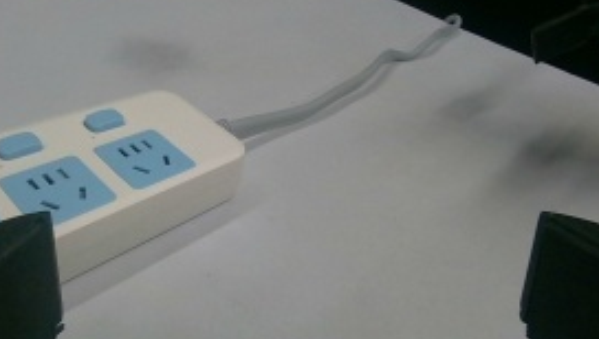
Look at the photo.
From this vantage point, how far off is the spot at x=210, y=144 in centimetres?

22.7

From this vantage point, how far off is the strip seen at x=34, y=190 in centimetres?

17.2

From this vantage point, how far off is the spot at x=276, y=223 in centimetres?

23.6

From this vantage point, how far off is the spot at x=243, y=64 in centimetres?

37.7

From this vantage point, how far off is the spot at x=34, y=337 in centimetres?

7.2

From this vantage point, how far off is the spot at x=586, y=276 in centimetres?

7.8

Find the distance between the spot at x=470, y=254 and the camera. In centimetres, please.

25.6

